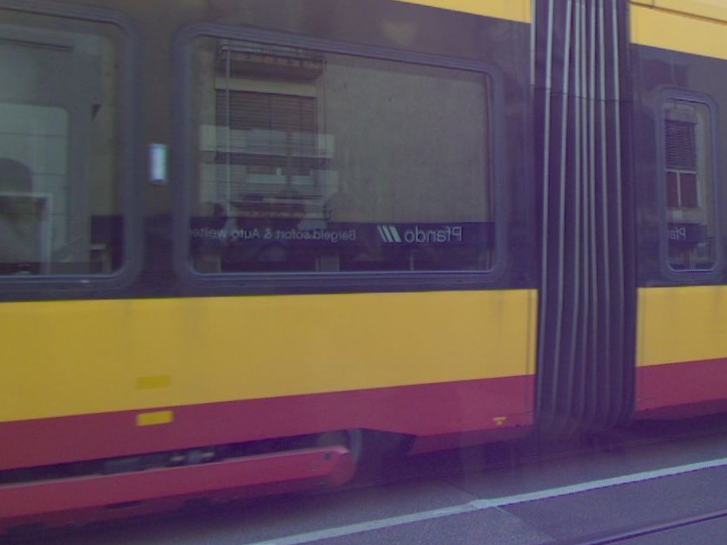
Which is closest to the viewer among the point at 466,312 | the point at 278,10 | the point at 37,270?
the point at 37,270

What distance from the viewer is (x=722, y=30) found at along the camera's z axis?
5.85 meters

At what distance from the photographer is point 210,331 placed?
14.8 ft

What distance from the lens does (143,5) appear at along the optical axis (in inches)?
172

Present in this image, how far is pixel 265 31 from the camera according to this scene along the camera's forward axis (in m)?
4.65

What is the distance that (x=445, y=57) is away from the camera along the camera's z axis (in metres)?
5.06

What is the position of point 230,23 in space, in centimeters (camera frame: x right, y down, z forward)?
(-65, -122, 454)

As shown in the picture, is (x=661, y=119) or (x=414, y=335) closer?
(x=414, y=335)

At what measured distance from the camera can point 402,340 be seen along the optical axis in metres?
4.91

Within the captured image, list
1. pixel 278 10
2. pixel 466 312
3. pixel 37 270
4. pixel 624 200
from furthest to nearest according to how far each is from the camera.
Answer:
pixel 624 200
pixel 466 312
pixel 278 10
pixel 37 270

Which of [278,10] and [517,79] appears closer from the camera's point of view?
[278,10]

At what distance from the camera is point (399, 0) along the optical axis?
16.4ft

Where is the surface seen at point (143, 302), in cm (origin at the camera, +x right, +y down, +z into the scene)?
(-101, 13, 439)

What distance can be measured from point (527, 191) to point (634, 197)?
2.70ft

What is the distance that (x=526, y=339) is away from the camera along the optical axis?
5.22 meters

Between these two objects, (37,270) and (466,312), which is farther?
(466,312)

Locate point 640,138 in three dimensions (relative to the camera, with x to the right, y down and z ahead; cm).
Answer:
(192, -90, 574)

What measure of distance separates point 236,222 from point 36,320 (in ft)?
3.20

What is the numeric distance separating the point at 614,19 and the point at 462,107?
2.08m

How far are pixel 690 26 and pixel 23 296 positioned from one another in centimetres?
444

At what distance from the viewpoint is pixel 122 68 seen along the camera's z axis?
6453 mm

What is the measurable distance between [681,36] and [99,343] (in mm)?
4115

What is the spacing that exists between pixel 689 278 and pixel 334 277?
2614 millimetres
